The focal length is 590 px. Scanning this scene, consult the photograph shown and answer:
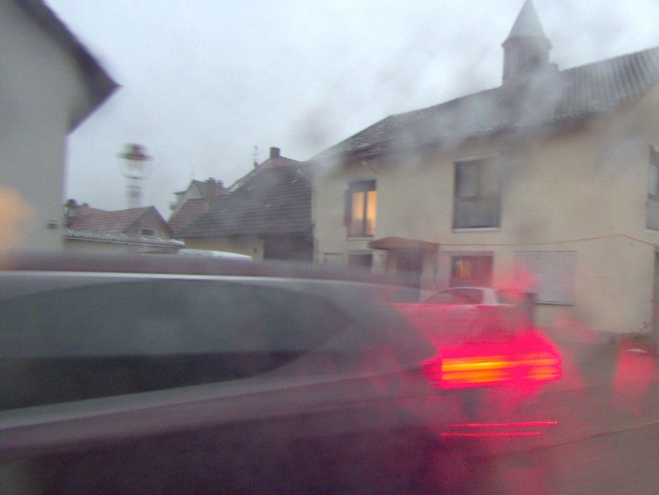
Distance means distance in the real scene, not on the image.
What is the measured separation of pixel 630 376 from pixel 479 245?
29.7ft

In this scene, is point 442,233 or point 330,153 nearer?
point 442,233

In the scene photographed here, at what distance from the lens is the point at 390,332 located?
2.48 m

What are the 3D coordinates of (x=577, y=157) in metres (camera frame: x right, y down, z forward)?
(6.76, -2.40, 15.56)

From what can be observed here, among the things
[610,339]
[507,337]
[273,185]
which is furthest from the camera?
[273,185]

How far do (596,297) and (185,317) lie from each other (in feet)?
47.2

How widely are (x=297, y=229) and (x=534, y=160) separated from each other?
12.3 metres

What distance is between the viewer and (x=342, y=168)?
80.8 ft

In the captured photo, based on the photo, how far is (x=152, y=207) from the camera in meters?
41.7

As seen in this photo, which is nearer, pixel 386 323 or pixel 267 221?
pixel 386 323

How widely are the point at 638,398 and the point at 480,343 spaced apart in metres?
6.26

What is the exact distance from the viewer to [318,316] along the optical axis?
241cm

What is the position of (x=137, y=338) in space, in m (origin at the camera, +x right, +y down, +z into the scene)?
(-0.70, 0.33, 2.34)

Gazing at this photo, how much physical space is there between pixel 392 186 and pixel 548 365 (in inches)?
714

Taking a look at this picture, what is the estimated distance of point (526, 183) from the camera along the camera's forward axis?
54.7 feet

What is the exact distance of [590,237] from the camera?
1509 centimetres

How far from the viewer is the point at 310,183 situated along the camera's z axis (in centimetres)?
2579

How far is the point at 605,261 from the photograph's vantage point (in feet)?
48.3

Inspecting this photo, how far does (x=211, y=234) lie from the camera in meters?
31.8

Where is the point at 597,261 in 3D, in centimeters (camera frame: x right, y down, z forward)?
(710, 33, 1486)

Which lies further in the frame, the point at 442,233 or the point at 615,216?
the point at 442,233

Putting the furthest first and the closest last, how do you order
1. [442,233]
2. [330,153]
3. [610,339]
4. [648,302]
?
[330,153] → [442,233] → [648,302] → [610,339]

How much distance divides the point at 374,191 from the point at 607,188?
8.55 m
